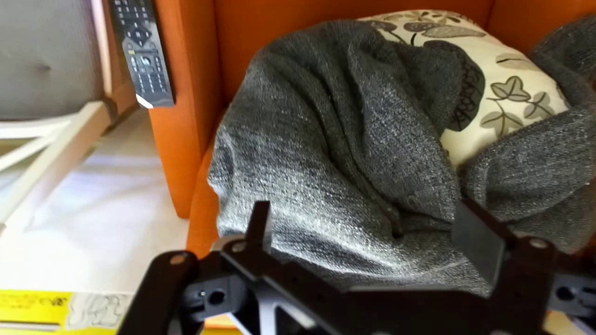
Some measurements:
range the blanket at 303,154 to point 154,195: 54.1 centimetres
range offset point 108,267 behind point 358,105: 30.1 centimetres
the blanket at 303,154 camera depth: 36.1 centimetres
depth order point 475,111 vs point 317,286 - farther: point 475,111
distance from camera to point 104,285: 66.4 centimetres
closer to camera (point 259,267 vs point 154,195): point 259,267
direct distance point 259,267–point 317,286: 2.2 centimetres
